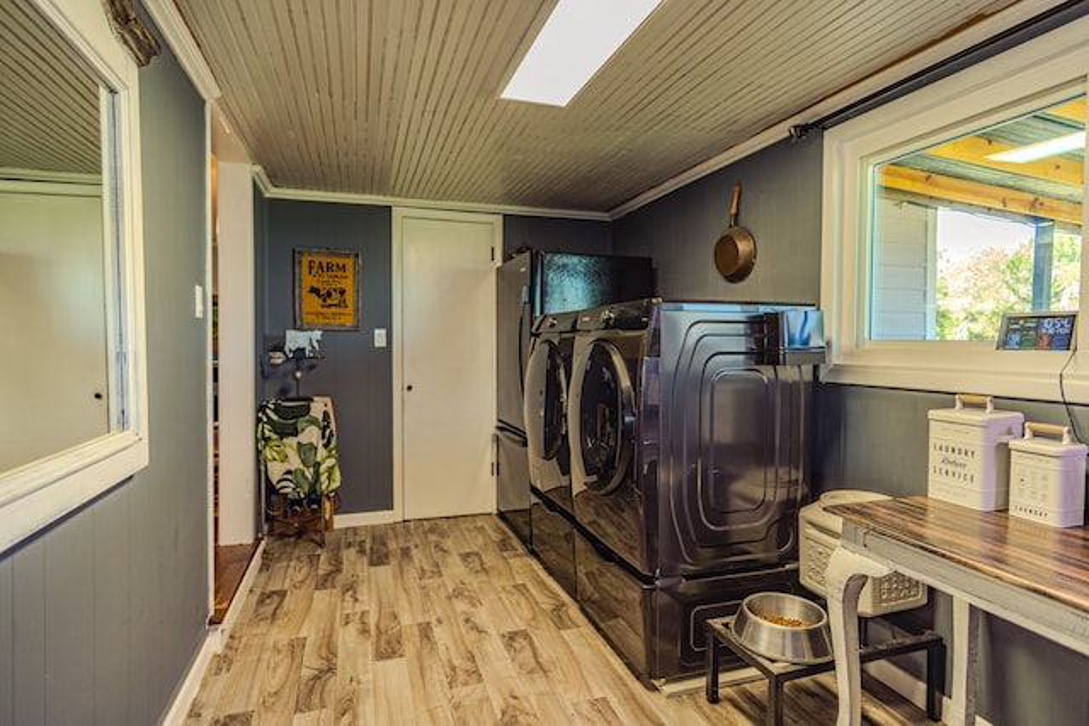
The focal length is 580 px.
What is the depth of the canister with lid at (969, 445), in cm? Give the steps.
Opposite edges: (975, 394), (975, 510)
Real size ≈ 33.2 cm
Size in pixels = 510 - 394 = 116 px
Depth = focal length · real size / size in pixels = 580 · 33.2 / 116 = 166.0 cm
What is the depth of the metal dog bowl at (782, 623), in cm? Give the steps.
Opposite edges: (732, 628), (829, 628)
Real size ≈ 32.3 cm
Size in pixels = 829 - 732 = 97 px
Depth = focal length · real size / size in pixels = 580 · 32.3 / 97 = 193.1 cm
